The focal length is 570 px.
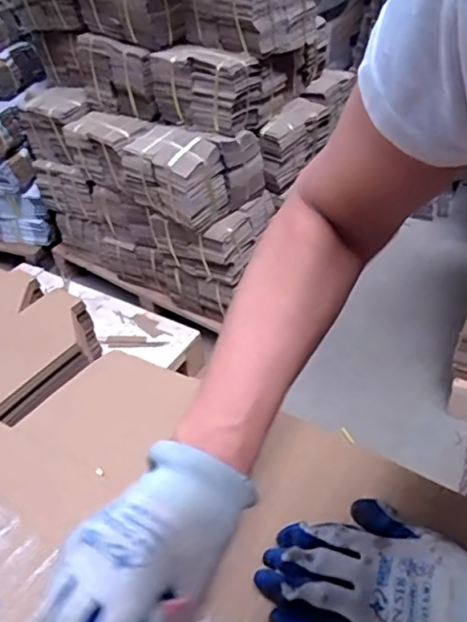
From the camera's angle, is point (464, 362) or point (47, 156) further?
point (47, 156)

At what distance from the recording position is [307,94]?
167.8 centimetres

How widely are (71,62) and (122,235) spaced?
566 millimetres

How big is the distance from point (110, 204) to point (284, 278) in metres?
1.416

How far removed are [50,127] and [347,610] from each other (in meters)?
1.673

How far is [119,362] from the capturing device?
0.696 meters

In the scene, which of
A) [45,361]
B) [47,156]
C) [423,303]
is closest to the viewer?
[45,361]

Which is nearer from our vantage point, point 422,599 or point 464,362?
point 422,599

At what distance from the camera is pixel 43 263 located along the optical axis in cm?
210.8

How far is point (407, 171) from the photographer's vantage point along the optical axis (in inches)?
13.87

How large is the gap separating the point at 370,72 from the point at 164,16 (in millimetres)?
1344

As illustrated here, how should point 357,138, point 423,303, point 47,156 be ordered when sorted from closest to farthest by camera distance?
point 357,138 < point 423,303 < point 47,156

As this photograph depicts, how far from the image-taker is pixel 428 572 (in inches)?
14.63

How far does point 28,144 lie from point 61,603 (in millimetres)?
1864

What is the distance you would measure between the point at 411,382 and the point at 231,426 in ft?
4.339

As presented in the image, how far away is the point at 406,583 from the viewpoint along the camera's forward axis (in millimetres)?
368

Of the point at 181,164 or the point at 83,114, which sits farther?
the point at 83,114

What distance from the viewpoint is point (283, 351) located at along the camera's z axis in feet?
1.227

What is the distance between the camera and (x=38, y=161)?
1875 millimetres

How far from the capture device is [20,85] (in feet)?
6.612

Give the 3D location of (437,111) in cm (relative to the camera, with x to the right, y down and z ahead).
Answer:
(10.2, -10.0, 27.9)

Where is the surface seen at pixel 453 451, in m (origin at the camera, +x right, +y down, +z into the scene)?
(0.577, 0.369, 1.459)

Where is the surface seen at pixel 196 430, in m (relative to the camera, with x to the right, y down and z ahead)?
(-0.023, 0.074, 0.354)
